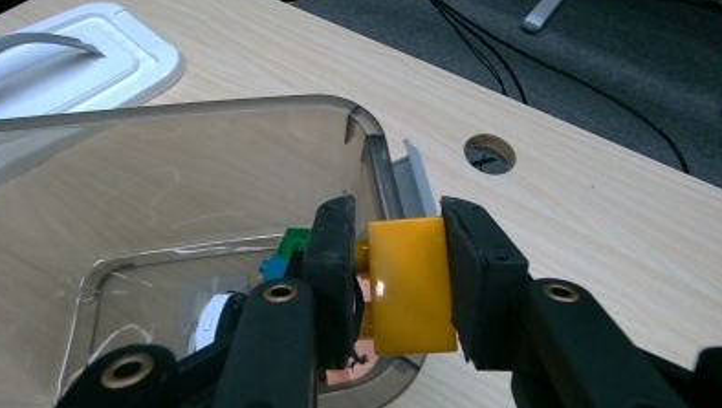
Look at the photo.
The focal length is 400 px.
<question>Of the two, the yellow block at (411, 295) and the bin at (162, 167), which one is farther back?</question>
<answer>I'd go with the bin.</answer>
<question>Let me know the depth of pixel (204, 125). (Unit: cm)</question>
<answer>That's 22.3 cm.</answer>
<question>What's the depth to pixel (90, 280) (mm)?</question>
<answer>Its depth is about 295 mm.</answer>
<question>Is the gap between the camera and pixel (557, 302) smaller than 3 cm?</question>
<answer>Nope.</answer>
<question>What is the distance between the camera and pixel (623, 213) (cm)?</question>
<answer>Close to 35.1 cm.</answer>
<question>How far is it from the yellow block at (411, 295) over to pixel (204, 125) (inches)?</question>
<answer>About 6.9 in.</answer>
